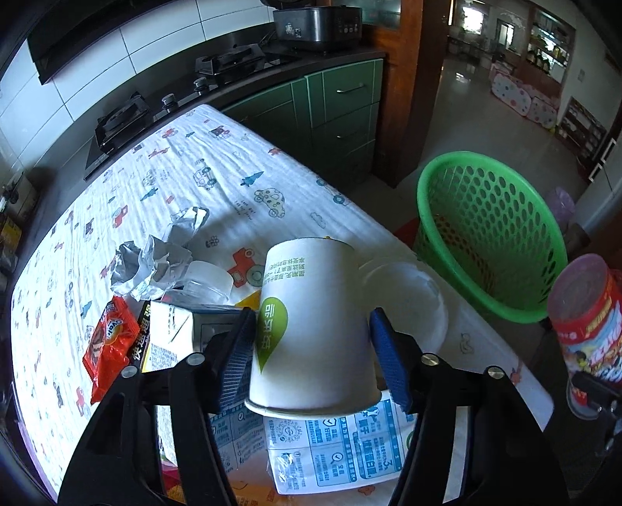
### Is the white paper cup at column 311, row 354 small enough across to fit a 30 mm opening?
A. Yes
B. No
B

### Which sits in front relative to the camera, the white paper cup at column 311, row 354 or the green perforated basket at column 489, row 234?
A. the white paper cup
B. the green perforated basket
A

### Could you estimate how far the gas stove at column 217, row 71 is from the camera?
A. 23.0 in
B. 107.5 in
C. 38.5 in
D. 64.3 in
A

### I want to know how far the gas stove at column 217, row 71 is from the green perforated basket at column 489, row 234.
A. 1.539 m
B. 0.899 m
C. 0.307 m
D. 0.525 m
B

